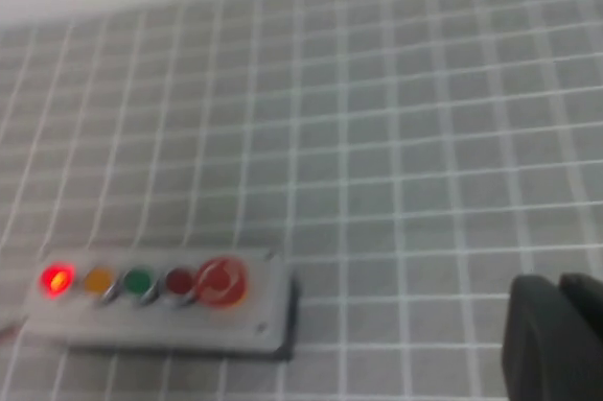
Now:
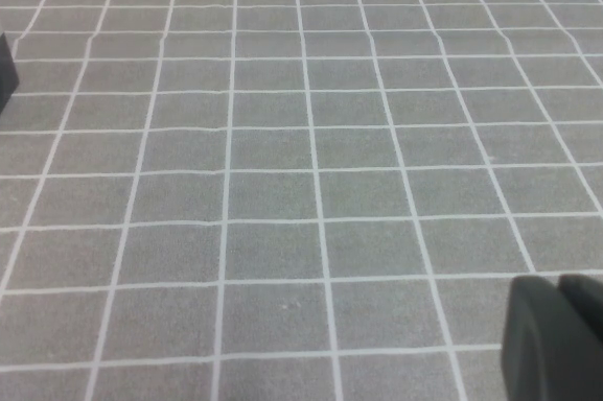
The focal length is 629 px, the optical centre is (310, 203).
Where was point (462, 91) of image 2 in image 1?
out of view
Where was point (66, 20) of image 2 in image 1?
[328, 201]
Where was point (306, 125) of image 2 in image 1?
hidden
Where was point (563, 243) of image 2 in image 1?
out of view
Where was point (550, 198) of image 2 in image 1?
out of view
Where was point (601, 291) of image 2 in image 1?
on the gripper
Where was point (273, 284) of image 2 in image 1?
out of view
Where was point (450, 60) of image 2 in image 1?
out of view
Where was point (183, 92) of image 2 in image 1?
[436, 298]
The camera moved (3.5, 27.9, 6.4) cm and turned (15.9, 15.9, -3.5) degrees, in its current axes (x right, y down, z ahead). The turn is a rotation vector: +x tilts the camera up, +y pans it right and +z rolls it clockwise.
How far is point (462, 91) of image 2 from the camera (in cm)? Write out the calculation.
Match in image 1: out of view, so can't triangulate
Depth ≈ 40.1 cm
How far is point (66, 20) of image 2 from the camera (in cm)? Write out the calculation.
Match in image 1: (328, 201)
Lens distortion: small
With the camera's turn undone = (328, 201) rotated by (-15.9, -15.9, 3.5) degrees = (141, 380)
Parallax in y = 380 − 20 = 360 px
Pixels from centre = 380 − 203 = 177 px
Depth = (focal length × move down − pixels from centre × move ahead) / parallax = (629 × 27.9 − 177 × 6.4) / 360 = (17549.1 − 1132.8) / 360 = 16416.3 / 360 = 45.6 cm
